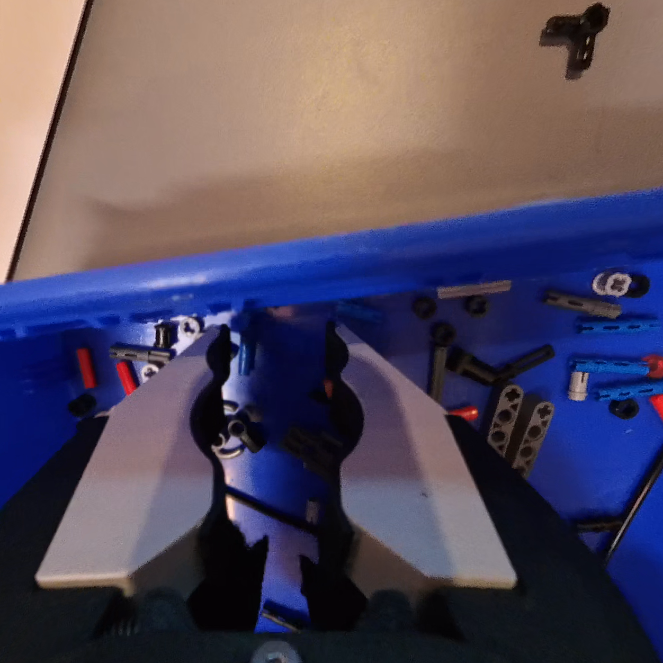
- farther from camera: the small black connector at 238,433 than the blue bin at 431,249?
- yep
- Need depth of the surface at 109,114 from the camera.
- 0.149 metres
- Which is at a greater distance from the camera, the surface at 239,288 or the surface at 560,47?
- the surface at 560,47
- Compute the depth of the surface at 142,271 in camera coordinates.
- 0.056 metres
- depth of the surface at 304,281
- 0.067 metres
